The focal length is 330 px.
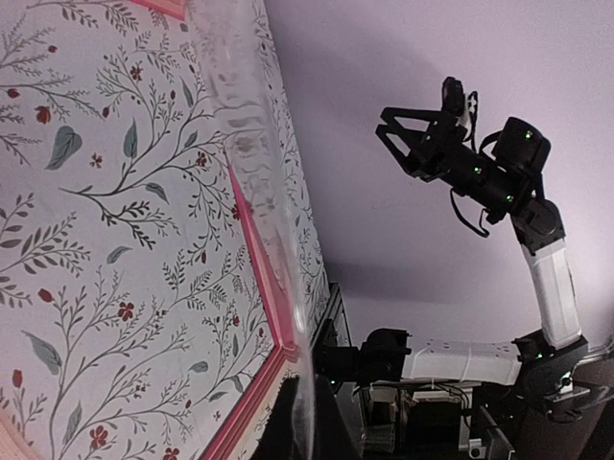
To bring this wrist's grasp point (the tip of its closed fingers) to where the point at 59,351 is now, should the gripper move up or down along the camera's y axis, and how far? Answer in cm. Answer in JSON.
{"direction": "down", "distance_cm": 1.9}

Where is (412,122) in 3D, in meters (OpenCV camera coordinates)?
(0.152, -0.146, 0.427)

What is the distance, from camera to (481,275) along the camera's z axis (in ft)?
2.054

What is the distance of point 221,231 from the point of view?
32.0cm

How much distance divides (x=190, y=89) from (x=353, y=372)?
1.501 ft

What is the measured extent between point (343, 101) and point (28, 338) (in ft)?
1.947

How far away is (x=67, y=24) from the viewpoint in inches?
5.96

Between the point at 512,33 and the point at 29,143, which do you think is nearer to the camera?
the point at 29,143

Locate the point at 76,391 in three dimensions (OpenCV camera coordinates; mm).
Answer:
(-133, 97, 142)

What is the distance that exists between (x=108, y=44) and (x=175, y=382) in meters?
0.266

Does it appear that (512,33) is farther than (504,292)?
No

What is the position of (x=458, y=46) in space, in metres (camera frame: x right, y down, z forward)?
(0.283, -0.330, 0.493)

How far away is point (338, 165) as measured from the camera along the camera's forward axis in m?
0.631

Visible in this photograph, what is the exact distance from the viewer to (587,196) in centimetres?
50.5

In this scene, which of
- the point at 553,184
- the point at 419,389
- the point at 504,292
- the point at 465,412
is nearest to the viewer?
the point at 553,184

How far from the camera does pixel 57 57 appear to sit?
5.82 inches

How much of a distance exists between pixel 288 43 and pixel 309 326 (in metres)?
0.528

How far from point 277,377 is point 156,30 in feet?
1.336

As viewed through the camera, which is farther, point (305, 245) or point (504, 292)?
point (504, 292)

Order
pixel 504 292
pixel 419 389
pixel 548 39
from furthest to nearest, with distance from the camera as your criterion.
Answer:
pixel 419 389, pixel 504 292, pixel 548 39

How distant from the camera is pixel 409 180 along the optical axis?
1.980 feet

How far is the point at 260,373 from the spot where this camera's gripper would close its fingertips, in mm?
285

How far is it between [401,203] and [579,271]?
46.5 centimetres

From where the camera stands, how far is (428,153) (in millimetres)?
353

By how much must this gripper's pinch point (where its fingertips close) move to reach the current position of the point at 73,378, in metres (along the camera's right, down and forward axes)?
(-0.134, 0.036, 0.049)

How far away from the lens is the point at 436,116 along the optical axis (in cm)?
34.7

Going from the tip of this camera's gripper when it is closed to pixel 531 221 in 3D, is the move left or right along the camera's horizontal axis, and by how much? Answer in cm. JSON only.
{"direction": "right", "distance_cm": 29.1}
